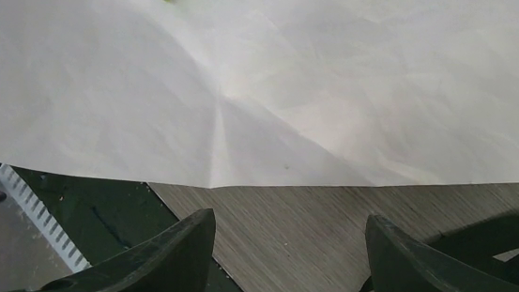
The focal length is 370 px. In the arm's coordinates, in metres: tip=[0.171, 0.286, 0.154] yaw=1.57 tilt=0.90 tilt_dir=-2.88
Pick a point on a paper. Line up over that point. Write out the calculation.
Paper: at (372, 69)
Spot straight below the gripper: (346, 200)
Gap right in the image ≈ 0.019 m
Gap up in the image ≈ 0.096 m
Image right, in the arm's axes = (cos(yaw), sin(yaw)) = (cos(1.57), sin(1.57)) = (0.001, 1.000)
Image up, in the arm's axes = (-sin(yaw), cos(yaw)) = (-1.000, 0.001)
Move = gap right * image right + gap up * image up = 0.019 * (0.001, 1.000) + 0.096 * (-1.000, 0.001) = (-0.096, 0.019) m
Goal = tip + move = (0.171, 0.286) + (-0.096, 0.019) = (0.075, 0.305) m
Distance to move = sqrt((-0.096)^2 + 0.019^2) = 0.098 m
Already lined up (within 0.02 m)? 0.098 >= 0.02, so no
